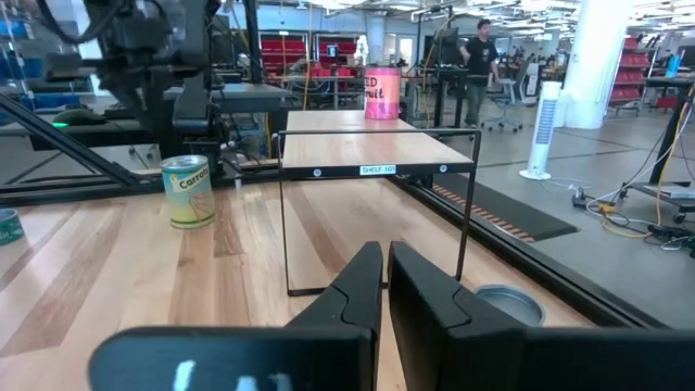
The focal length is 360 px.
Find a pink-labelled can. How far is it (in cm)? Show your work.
Position in the image: (382, 77)
Edges: (365, 93), (399, 93)
Apparent size = 399 - 365 = 34 px
True size ≈ 5.4 cm
Distance = focal length * true size / apparent size = 360 * 5.4 / 34 = 57.2 cm
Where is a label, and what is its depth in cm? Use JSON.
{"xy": [367, 169], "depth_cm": 35.0}
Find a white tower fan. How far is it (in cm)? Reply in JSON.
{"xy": [534, 173], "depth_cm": 321.4}
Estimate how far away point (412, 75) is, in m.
3.94
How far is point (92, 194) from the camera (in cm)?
64.9
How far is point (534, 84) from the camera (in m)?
4.59
